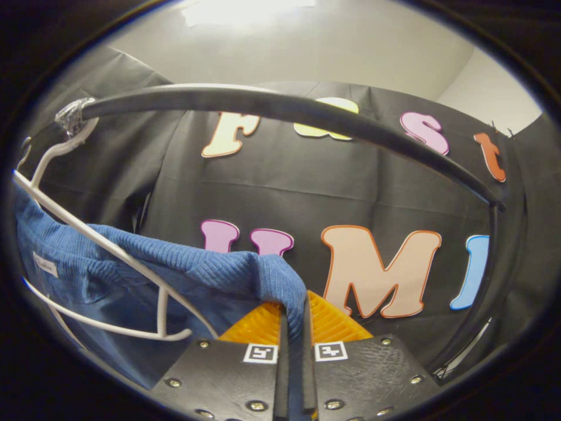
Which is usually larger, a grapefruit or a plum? a grapefruit
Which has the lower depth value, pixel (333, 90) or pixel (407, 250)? Pixel (407, 250).
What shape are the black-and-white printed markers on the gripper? roughly square
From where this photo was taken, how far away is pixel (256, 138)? 629 mm.
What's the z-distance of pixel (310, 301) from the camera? 115 mm.
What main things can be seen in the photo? A blue knit garment, a white hanger, a dark curved rail, colorful letters on a black backdrop, and a gripper with black and yellow parts.
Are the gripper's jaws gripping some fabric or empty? gripping some fabric
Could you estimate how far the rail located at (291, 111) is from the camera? 76 mm.
